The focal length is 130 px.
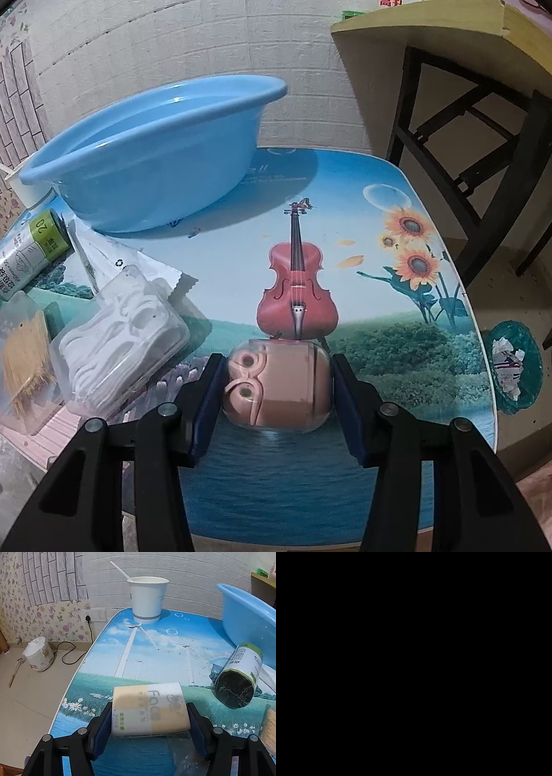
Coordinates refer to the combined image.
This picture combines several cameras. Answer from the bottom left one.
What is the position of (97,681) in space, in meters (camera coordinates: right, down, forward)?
(-0.049, 0.020, 0.151)

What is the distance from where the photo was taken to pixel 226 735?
2.23 inches

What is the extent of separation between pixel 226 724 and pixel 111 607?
767 mm

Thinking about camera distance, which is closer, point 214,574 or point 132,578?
point 132,578

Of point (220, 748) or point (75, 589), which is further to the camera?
point (75, 589)

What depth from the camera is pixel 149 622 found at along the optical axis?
0.781ft

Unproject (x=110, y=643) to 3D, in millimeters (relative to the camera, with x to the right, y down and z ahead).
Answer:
(-43, -31, 200)

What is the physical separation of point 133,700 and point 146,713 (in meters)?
0.015

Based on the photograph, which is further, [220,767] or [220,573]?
[220,573]

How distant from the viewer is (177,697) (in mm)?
99

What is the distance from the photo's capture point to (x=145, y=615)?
0.743ft

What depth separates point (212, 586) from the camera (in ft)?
1.649

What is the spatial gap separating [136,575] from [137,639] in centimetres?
53.5

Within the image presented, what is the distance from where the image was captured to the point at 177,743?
99mm

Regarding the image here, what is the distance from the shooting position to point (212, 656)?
0.178 metres

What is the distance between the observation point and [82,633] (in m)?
0.890

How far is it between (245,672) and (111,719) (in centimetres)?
12.5
